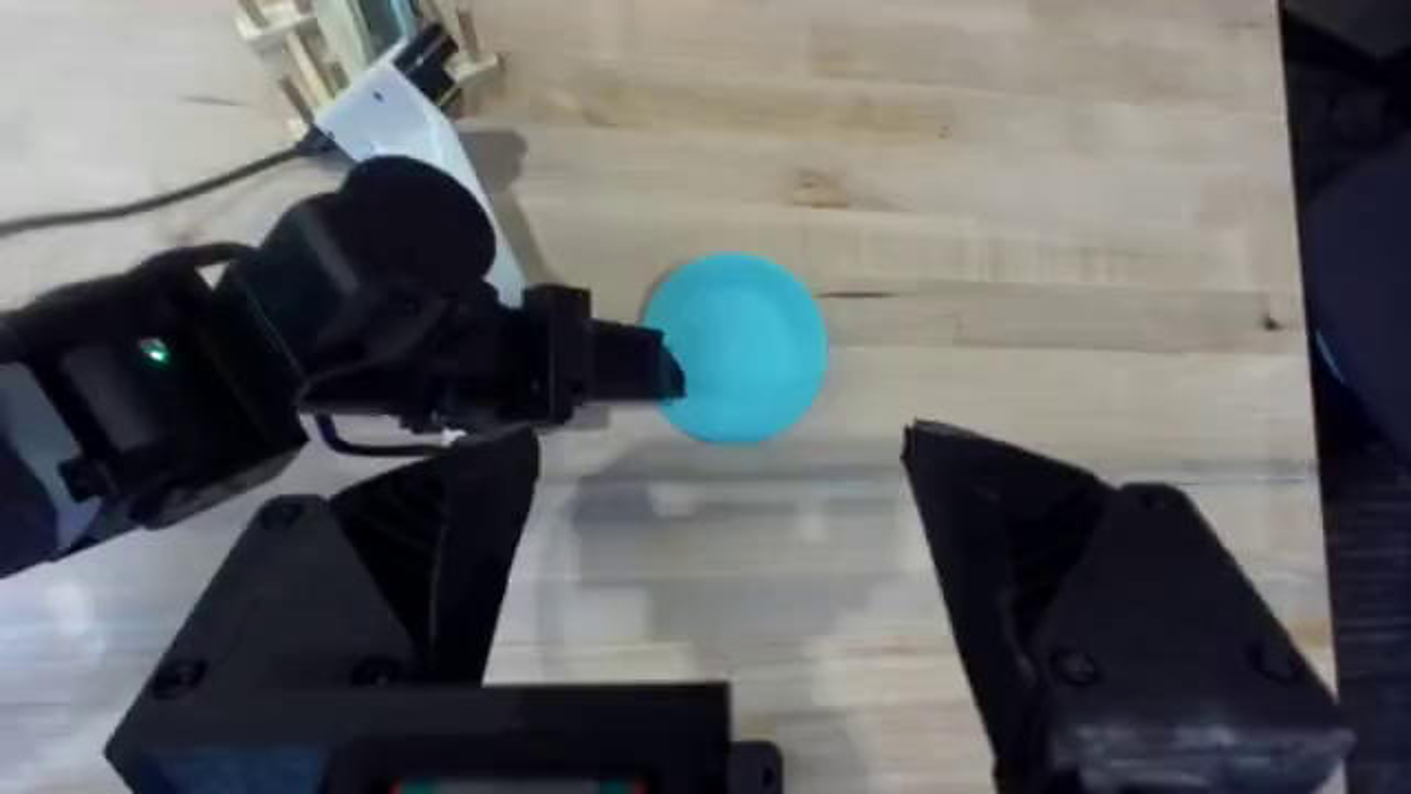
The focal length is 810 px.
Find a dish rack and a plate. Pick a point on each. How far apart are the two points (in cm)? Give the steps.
Dish rack: pixel (331, 40), depth ≈ 47.7 cm
Plate: pixel (746, 349), depth ≈ 50.4 cm
Difference in the image plane ≈ 30.6 cm
Depth difference = 50.4 - 47.7 = 2.7 cm
Total distance = sqrt(difference in the image plane^2 + depth difference^2) = sqrt(30.6^2 + 2.7^2) = 30.7 cm
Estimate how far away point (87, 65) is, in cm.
46.4
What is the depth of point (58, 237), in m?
0.45
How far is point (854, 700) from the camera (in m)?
0.49
